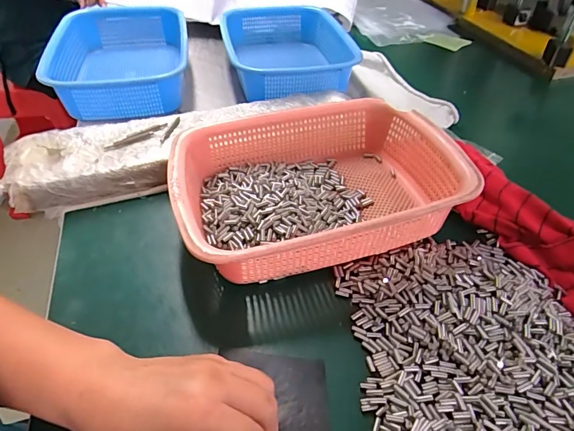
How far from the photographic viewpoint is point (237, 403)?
255 millimetres

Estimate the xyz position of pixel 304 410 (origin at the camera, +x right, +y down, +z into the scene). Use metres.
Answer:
(0.014, 0.149, 0.305)

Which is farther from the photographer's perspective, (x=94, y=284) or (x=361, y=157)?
(x=361, y=157)

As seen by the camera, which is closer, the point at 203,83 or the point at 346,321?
the point at 346,321

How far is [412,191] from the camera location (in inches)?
18.95

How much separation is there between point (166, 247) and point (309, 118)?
0.764 ft

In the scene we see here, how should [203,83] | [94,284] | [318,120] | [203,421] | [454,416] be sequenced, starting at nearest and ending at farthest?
1. [203,421]
2. [454,416]
3. [94,284]
4. [318,120]
5. [203,83]

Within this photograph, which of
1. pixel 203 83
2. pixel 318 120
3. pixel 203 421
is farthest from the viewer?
pixel 203 83

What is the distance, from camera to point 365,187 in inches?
19.38

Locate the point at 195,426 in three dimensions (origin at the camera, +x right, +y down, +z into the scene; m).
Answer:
(-0.053, 0.123, 0.233)

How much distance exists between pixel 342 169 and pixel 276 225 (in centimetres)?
15.8

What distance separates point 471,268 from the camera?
0.39m

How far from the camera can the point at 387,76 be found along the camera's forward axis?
73.1 centimetres

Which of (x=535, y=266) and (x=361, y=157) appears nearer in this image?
(x=535, y=266)

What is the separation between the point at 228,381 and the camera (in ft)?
0.85

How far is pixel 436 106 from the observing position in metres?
0.63

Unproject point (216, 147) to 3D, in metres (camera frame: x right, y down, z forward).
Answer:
(-0.086, -0.082, 0.483)

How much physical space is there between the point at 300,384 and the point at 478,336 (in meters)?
0.16

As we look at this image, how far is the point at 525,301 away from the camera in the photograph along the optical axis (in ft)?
1.18

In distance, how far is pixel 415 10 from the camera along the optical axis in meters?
1.01

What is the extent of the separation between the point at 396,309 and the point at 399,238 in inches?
3.03

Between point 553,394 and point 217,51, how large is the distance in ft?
2.45

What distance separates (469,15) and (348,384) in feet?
3.11
